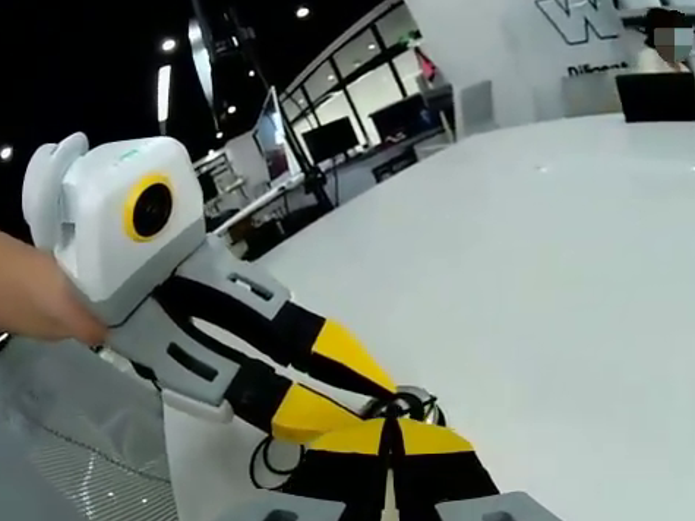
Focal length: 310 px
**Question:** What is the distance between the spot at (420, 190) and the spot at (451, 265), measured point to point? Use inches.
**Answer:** 13.1 inches

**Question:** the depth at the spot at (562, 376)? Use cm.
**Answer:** 11.9 centimeters

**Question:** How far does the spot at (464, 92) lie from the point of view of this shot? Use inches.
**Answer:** 54.5 inches

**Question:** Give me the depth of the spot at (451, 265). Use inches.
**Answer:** 10.7 inches

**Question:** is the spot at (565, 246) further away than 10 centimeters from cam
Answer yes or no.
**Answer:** yes

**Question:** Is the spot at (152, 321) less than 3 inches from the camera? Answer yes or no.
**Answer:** no

